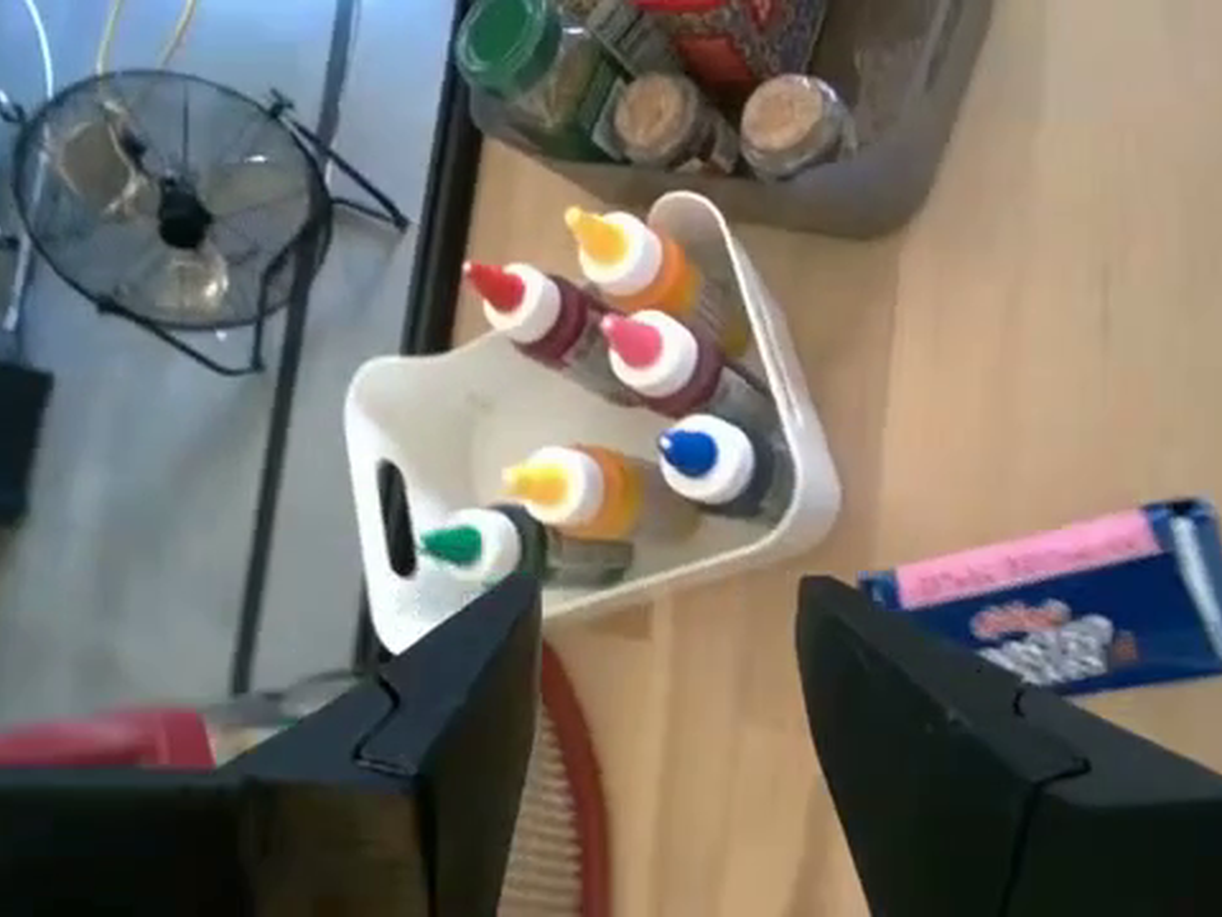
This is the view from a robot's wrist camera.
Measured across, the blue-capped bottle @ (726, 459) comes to 1.2 inches.
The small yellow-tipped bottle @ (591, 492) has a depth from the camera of 11.4 inches.
